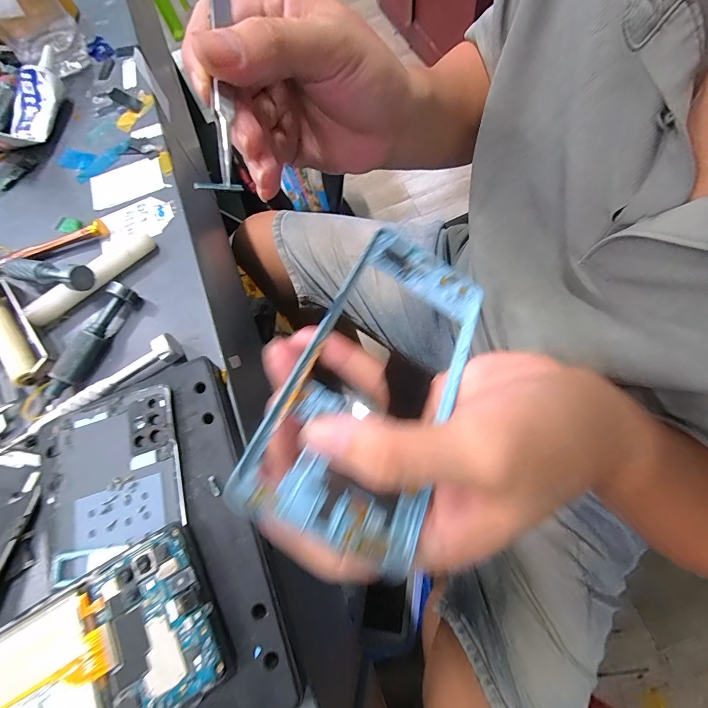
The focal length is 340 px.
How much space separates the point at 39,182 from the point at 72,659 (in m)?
0.358

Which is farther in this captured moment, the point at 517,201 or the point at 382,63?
the point at 517,201

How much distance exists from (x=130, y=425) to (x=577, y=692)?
1.446 ft

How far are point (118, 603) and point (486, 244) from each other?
36.4 centimetres

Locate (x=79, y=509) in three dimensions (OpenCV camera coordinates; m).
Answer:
(-0.149, 0.084, 0.186)

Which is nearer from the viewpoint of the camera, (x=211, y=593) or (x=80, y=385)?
(x=211, y=593)

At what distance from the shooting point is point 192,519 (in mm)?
180

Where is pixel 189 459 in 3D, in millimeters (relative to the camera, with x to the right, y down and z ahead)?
(-91, 58, 191)

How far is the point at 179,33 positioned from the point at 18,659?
7.235ft

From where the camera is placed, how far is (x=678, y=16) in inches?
5.71

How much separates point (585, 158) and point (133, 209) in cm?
33.3

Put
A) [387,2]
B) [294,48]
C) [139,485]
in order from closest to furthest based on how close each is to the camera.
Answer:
1. [294,48]
2. [139,485]
3. [387,2]

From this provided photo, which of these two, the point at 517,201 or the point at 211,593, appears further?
the point at 517,201

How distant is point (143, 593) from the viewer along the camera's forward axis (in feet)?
0.531

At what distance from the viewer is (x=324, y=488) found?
13.2cm

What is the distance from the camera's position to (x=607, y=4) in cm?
18.5

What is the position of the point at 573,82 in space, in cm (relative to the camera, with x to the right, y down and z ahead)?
(13.6, -16.8, 21.3)

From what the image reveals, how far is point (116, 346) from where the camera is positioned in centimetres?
23.8

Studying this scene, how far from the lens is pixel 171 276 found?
257mm

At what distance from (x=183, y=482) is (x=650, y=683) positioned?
101.8 centimetres

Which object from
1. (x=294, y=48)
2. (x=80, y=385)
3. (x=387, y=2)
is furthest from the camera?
(x=387, y=2)

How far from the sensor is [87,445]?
0.199 m

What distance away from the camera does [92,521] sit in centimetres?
18.3
